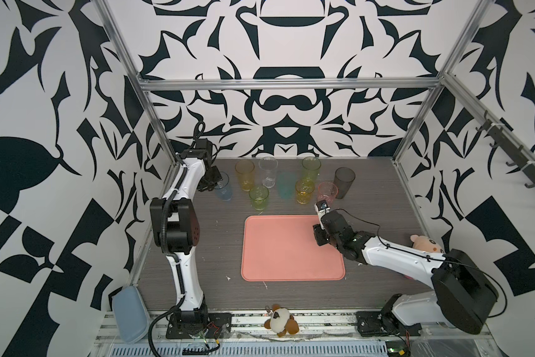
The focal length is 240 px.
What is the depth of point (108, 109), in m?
0.794
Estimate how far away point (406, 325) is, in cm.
62.5
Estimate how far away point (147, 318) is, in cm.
74.5
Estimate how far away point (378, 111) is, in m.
1.084
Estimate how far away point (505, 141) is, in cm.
66.1
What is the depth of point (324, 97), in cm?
103.1
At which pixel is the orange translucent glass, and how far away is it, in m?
(245, 167), 1.016 m
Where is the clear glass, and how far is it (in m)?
(268, 165), 1.038 m
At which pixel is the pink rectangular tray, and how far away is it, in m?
(287, 250), 0.913 m
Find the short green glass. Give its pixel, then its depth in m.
(259, 194), 1.064 m
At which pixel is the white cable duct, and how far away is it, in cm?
(279, 349), 71.6 cm
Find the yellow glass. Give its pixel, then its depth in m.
(304, 188), 1.051 m
